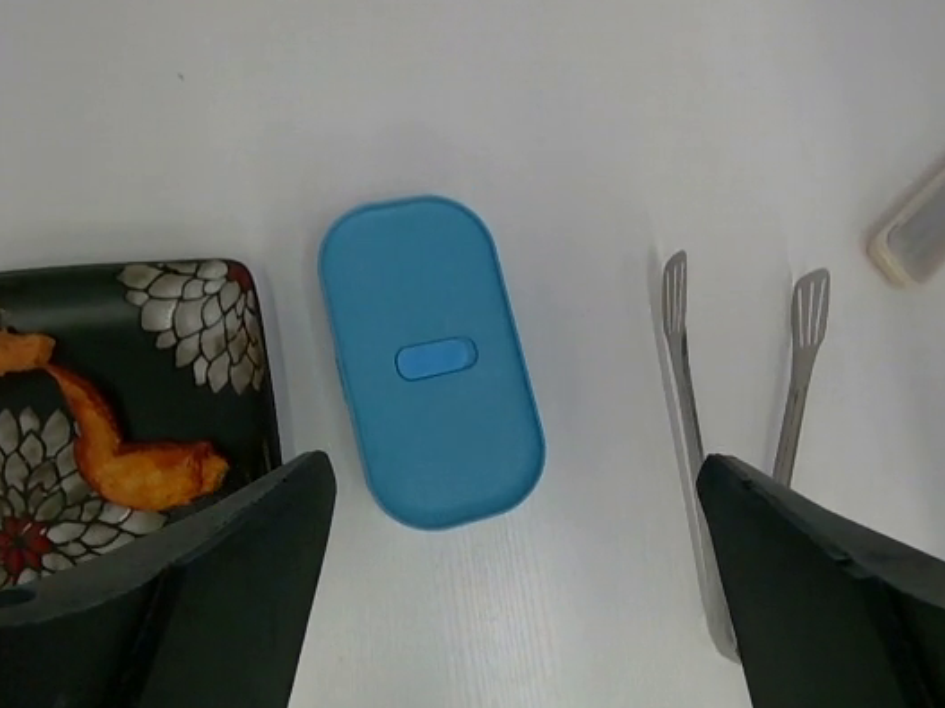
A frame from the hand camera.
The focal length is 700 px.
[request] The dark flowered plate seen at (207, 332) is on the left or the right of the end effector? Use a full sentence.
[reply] The dark flowered plate seen at (207, 332) is positioned to the gripper's left.
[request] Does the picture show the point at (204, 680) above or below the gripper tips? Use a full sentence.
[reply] The point at (204, 680) appears below the gripper tips in the picture.
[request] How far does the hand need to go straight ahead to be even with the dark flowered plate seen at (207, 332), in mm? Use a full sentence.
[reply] Projected onto the approach axis, the distance from the fingertips to the dark flowered plate seen at (207, 332) comes to 198 millimetres.
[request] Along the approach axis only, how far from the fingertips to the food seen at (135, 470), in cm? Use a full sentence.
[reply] The remaining forward travel before the fingers are even with the food seen at (135, 470) is 11.9 centimetres.
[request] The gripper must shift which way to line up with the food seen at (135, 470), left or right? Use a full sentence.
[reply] To grasp the food seen at (135, 470), the jaws have to slide left.
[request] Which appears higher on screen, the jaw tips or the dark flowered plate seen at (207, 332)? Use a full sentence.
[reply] The dark flowered plate seen at (207, 332) is higher in the shot.
